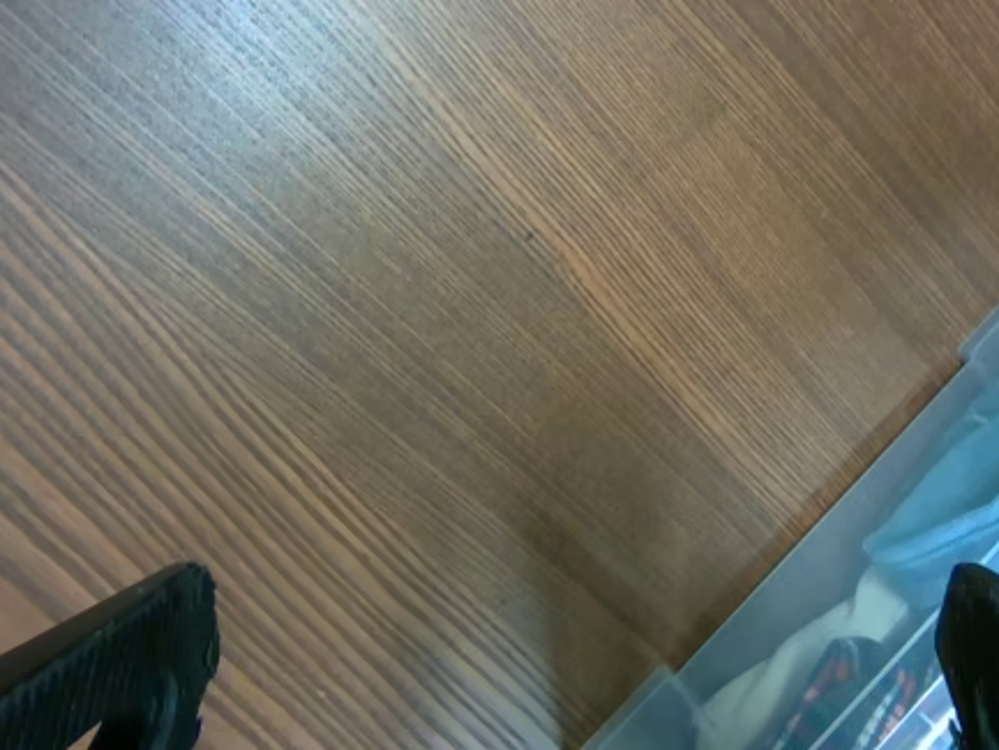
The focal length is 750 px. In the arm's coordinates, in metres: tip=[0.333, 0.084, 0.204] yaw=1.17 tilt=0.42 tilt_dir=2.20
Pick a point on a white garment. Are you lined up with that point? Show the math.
White garment: at (753, 700)
Where the gripper would land: (462, 367)
Gap right in the image ≈ 0.119 m
Gap up in the image ≈ -0.142 m
Image right, in the arm's axes = (cos(yaw), sin(yaw)) = (cos(1.17), sin(1.17)) = (0.390, 0.921)
Image up, in the arm's axes = (-sin(yaw), cos(yaw)) = (-0.921, 0.390)
Move = gap right × image right + gap up × image up = 0.119 × (0.390, 0.921) + (-0.142) × (-0.921, 0.390) = (0.177, 0.054) m
Target = tip + move = (0.333, 0.084) + (0.177, 0.054) = (0.510, 0.138) m
Length of the move = √(0.177² + 0.054²) = 0.185 m
Lined up (within 0.02 m)? 0.185 ≥ 0.02, so no
